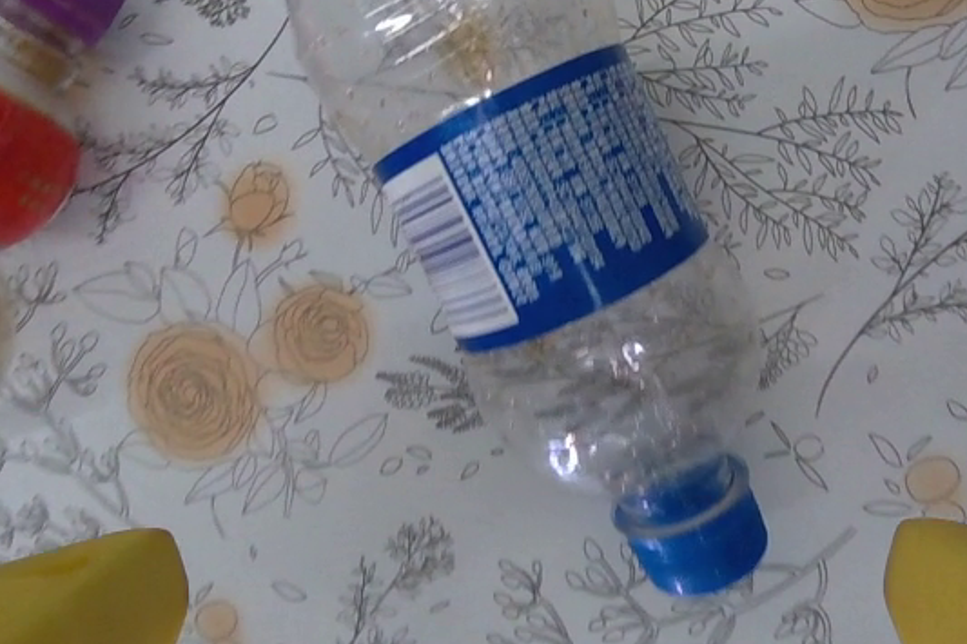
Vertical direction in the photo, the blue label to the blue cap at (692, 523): down.
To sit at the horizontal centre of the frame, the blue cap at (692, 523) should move left.
